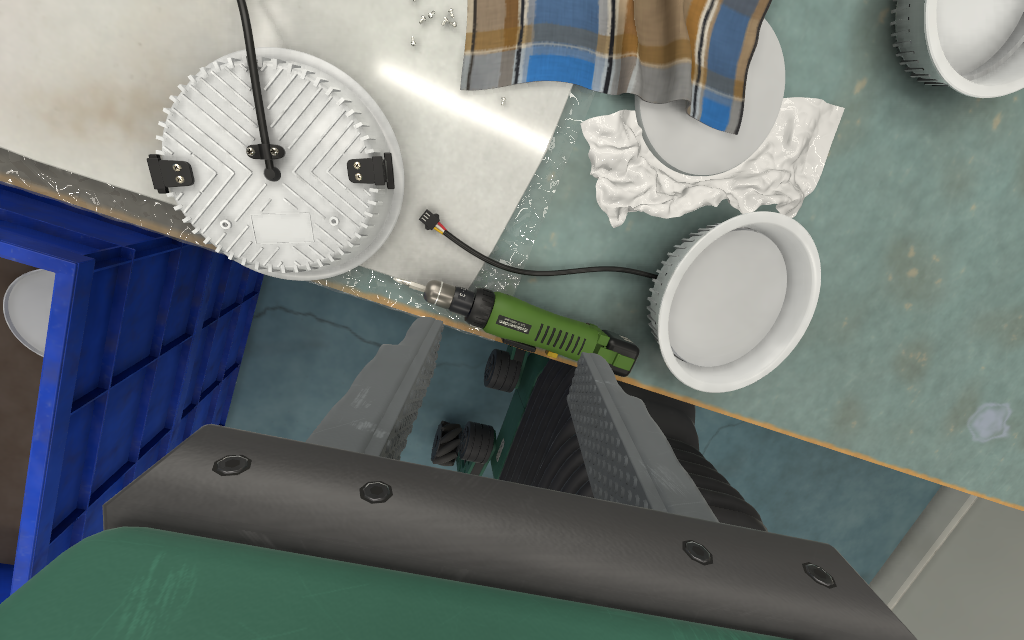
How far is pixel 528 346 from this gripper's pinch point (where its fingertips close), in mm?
202

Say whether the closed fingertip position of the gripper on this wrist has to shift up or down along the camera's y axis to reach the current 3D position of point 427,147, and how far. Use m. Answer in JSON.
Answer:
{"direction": "up", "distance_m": 0.153}

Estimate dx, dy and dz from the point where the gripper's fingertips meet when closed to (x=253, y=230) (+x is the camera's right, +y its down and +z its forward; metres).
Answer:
(-0.176, -0.079, 0.114)

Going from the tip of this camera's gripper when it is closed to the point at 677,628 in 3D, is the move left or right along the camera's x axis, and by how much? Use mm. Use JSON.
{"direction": "right", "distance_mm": 23}

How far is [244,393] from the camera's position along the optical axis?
1.152 meters

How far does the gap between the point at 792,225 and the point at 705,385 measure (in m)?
0.155

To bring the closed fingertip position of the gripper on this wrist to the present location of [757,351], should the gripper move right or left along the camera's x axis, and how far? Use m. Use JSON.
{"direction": "right", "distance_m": 0.243}

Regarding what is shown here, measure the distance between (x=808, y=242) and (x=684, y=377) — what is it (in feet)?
0.512

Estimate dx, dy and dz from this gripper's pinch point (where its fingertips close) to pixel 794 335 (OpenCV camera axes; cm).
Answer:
(26.8, -0.3, 22.4)

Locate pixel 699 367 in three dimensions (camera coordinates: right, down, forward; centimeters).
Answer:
(18.2, 4.6, 42.1)

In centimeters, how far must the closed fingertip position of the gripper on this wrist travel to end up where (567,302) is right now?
22.9

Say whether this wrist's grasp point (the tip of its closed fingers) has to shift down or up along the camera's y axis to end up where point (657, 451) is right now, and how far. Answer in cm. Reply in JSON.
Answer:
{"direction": "down", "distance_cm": 1.8}

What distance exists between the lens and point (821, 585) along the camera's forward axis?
0.222 ft

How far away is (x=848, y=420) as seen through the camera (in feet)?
1.665

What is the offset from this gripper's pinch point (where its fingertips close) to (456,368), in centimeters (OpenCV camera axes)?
(-15.5, 11.9, 104.4)

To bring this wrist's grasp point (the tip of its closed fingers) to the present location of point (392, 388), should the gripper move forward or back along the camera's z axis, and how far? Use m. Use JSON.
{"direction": "back", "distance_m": 0.070}

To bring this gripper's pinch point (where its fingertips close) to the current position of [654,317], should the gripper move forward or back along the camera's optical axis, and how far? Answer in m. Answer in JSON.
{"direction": "forward", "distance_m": 0.208}

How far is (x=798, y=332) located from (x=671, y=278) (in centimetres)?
15.8

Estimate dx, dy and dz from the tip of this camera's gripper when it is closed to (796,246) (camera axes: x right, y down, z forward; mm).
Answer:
(252, -82, 196)

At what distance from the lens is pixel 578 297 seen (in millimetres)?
405
